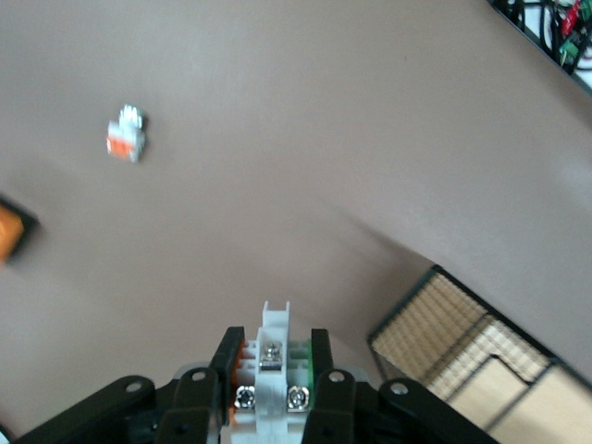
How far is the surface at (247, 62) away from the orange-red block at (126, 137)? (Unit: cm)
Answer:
18.5
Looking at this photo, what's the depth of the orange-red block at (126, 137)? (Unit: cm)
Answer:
46.0
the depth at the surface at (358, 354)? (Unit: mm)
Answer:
559
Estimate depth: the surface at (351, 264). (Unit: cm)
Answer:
52.9
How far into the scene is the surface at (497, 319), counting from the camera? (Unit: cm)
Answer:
37.3
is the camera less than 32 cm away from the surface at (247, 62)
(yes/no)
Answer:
No.
